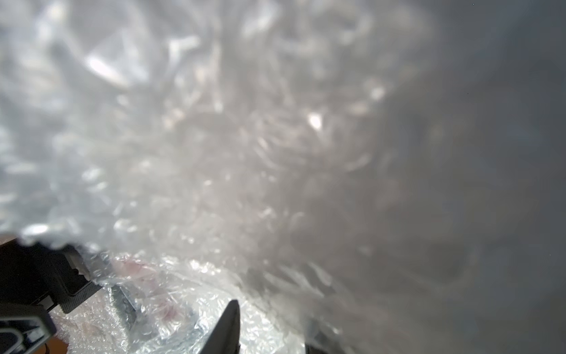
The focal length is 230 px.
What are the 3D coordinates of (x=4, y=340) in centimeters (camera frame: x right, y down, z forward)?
(-14.6, 8.0, 11.1)

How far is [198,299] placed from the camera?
0.136 m

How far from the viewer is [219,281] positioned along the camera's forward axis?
118mm

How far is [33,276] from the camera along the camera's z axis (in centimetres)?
16.3

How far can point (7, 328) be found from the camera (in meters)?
0.109

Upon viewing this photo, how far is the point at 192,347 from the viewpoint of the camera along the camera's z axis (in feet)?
0.492

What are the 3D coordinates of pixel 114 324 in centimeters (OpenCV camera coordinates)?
(-15.6, 12.7, 20.0)

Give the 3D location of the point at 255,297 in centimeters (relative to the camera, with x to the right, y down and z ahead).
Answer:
(-1.4, 5.7, 11.4)

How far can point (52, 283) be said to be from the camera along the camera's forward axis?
0.166 meters

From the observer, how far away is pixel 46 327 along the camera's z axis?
0.119 metres

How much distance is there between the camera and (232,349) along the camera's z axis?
0.245 ft

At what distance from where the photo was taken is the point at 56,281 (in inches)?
6.49

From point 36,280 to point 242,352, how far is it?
169 mm
